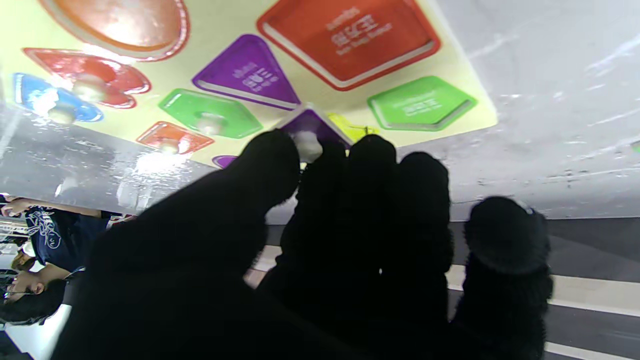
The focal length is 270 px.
<question>Quick one: the spot at x=123, y=190 or the spot at x=61, y=115, which is farther out from the camera?</question>
<answer>spot at x=123, y=190</answer>
<question>Given 8 inches, is the spot at x=626, y=290 nearer the camera than that? Answer yes or no.</question>
<answer>No.</answer>
<question>What depth does the camera see the spot at x=113, y=101 at? Use inches. Number only.</question>
<answer>6.0</answer>
<question>Where along the depth axis is the spot at x=636, y=188, counting from the camera? Use inches. Number only.</question>
<answer>9.1</answer>
<question>How far back from the lens is the spot at x=484, y=30? Use inches. Number only.</question>
<answer>3.7</answer>
<question>Is the spot at x=121, y=90 less than 8.6 inches away from where the picture was taken? Answer yes or no.</question>
<answer>Yes.</answer>
